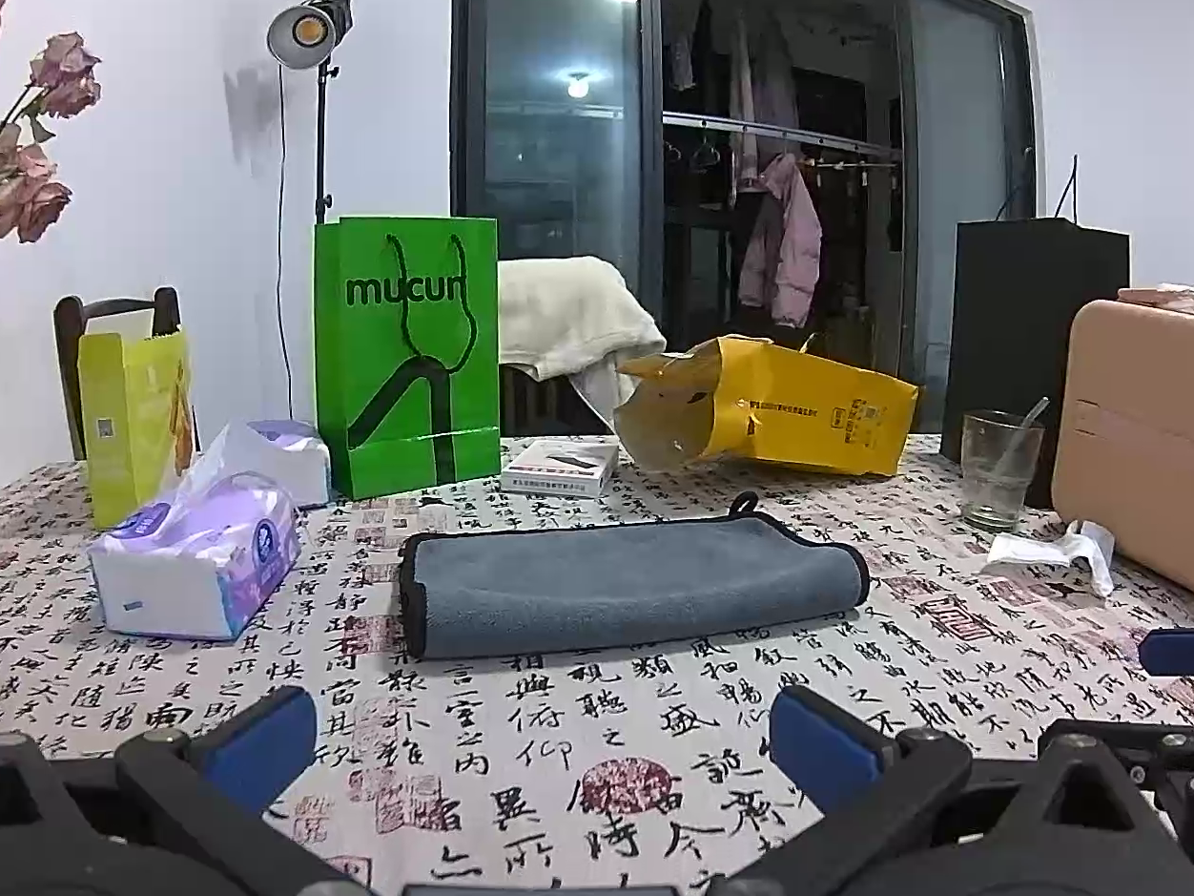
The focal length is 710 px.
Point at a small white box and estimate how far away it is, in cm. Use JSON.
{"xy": [561, 466], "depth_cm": 71.6}
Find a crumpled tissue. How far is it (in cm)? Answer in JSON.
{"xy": [1060, 550], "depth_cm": 49.7}
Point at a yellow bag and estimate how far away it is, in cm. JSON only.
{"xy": [778, 406], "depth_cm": 65.6}
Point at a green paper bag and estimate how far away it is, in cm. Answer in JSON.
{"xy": [411, 354], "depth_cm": 67.2}
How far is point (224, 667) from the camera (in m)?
0.376
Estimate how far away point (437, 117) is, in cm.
190.5
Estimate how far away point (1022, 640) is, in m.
0.395
